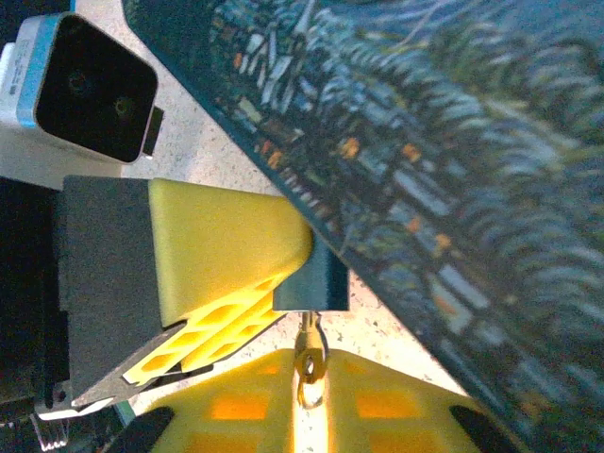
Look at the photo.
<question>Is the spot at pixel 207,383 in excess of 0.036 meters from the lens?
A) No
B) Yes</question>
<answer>B) Yes</answer>
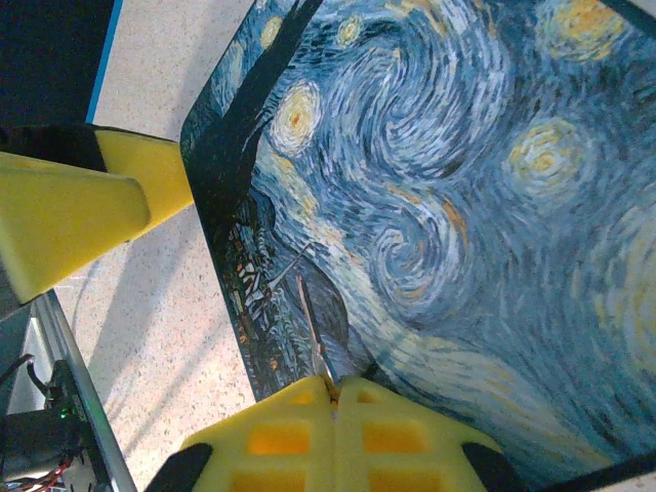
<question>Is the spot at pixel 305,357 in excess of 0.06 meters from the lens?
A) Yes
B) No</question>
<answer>A) Yes</answer>
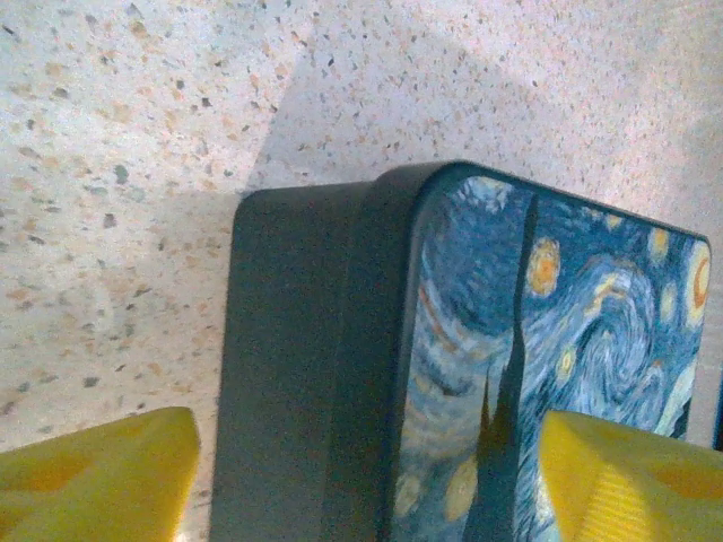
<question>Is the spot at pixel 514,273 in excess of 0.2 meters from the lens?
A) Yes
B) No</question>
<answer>B) No</answer>
